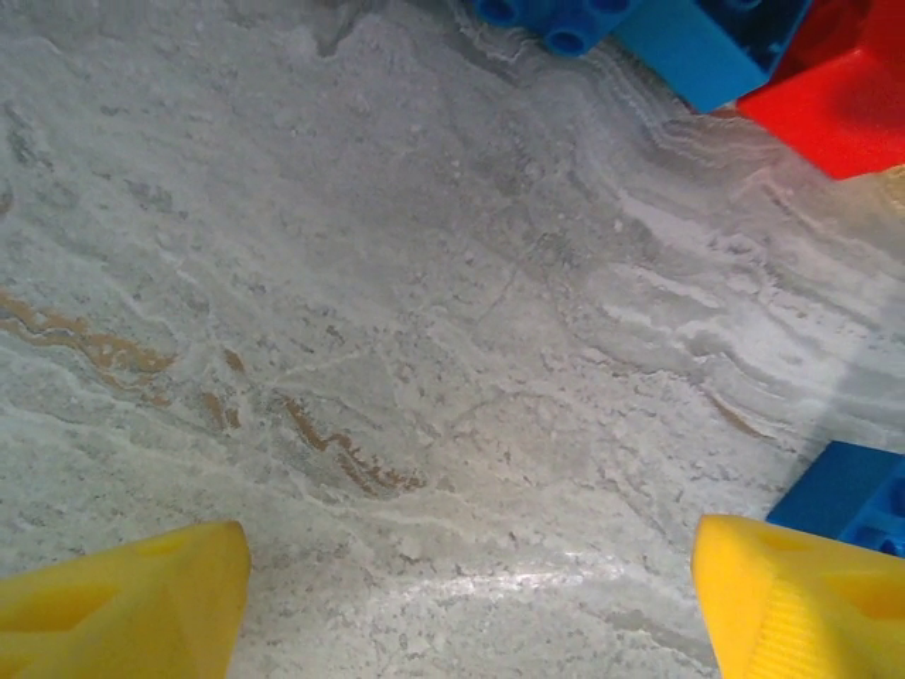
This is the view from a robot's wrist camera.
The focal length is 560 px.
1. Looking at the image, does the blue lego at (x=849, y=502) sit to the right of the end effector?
Yep
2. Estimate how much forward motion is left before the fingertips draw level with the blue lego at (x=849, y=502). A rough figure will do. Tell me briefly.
0.04 m along the approach axis.
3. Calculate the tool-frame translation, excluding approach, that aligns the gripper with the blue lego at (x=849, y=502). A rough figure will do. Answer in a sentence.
It's 0.09 m right and 0.02 m down in the gripper's frame.
